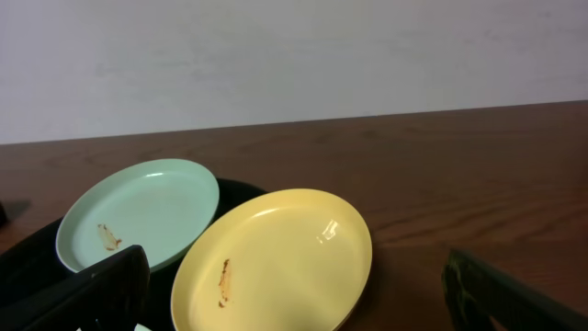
Operator: How far does the camera sit from the spot at pixel (563, 116)? (in cm)
Robot: 51.0 centimetres.
Operator: How far is the spot at pixel (44, 55) from where the picture was taken? (in cm)
Robot: 57.8 centimetres.
Operator: What's the depth to the spot at pixel (578, 200)? (in cm)
Robot: 33.4 centimetres.
Operator: please estimate depth for the spot at pixel (64, 119)
(in cm)
Robot: 64.8 centimetres.
Operator: distance from camera to the spot at pixel (287, 122)? (in cm)
Robot: 61.6 centimetres.
Operator: i need the depth for the spot at pixel (483, 161)
(in cm)
Robot: 42.0 centimetres.
Operator: how far apart the spot at pixel (578, 200) and the spot at pixel (64, 119)
(in cm)
Robot: 89.0 centimetres.
